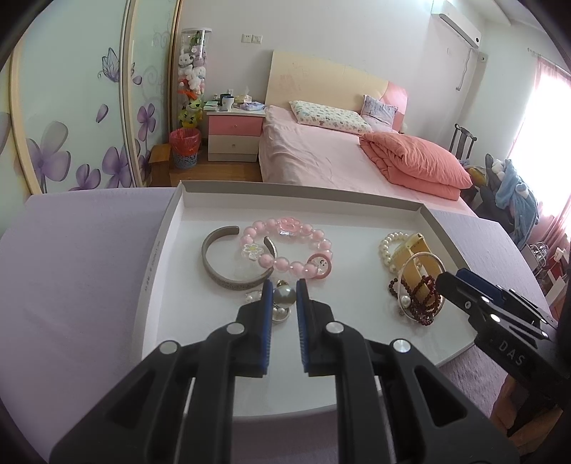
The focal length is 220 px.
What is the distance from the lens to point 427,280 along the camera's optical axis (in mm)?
174

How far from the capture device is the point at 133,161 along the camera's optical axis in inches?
42.91

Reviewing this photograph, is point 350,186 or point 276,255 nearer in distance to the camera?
point 276,255

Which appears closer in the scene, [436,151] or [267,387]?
[267,387]

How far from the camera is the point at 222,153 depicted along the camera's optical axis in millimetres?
1717

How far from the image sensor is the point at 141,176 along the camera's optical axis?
124.1cm

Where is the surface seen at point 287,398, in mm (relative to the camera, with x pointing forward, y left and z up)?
(115, -2, -110)

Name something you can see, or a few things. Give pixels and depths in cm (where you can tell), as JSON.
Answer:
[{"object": "pink bead bracelet", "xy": [289, 250]}, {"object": "red bin", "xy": [185, 148], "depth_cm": 148.3}, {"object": "nightstand", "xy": [234, 134], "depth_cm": 161.9}, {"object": "cream watch", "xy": [416, 257], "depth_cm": 19.4}, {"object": "small pearl brooch", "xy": [278, 314], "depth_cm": 15.6}, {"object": "grey cuff bangle", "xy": [228, 275]}]

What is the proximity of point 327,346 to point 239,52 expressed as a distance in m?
2.10

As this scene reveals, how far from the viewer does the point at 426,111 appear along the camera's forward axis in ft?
6.42

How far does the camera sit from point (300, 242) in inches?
8.54

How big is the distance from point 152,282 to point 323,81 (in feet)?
6.92

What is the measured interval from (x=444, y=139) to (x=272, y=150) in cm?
262.9

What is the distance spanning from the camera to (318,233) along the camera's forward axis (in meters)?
0.22

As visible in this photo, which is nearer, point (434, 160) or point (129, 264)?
point (129, 264)

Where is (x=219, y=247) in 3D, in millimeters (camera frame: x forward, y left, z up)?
(193, 59, -14)

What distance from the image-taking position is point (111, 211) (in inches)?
7.90

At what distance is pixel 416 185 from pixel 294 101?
1237mm
